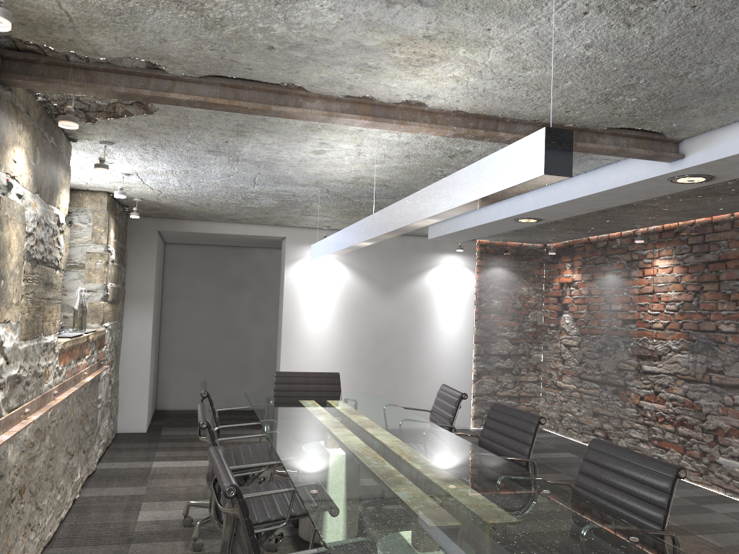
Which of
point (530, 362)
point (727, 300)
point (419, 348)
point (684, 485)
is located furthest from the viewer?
point (419, 348)

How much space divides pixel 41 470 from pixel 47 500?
0.30 metres

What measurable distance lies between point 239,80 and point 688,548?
351 cm

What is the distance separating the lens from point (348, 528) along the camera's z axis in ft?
5.67

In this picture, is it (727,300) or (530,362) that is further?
(530,362)

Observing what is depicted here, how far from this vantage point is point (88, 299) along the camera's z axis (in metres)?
4.99

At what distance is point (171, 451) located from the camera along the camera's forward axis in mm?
5583

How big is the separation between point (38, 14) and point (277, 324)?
630 centimetres

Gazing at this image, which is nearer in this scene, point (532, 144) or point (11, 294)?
point (532, 144)

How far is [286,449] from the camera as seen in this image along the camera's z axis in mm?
2661

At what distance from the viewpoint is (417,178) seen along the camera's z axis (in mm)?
4092

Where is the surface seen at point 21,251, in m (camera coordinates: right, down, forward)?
(-1.41, -0.10, 2.59)

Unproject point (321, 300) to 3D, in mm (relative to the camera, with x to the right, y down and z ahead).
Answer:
(-513, 251, 6839)

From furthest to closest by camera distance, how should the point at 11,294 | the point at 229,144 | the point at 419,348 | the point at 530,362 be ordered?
1. the point at 419,348
2. the point at 530,362
3. the point at 229,144
4. the point at 11,294

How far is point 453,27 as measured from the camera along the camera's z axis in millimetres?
1907

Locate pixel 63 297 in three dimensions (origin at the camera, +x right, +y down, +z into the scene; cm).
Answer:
(-236, 16, 492)

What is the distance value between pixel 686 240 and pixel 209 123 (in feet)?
10.1

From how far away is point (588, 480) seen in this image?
2404 millimetres

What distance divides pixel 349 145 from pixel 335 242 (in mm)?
632

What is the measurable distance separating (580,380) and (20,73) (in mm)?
4456

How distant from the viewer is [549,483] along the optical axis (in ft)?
7.46

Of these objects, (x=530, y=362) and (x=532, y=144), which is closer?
(x=532, y=144)

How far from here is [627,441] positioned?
462 centimetres
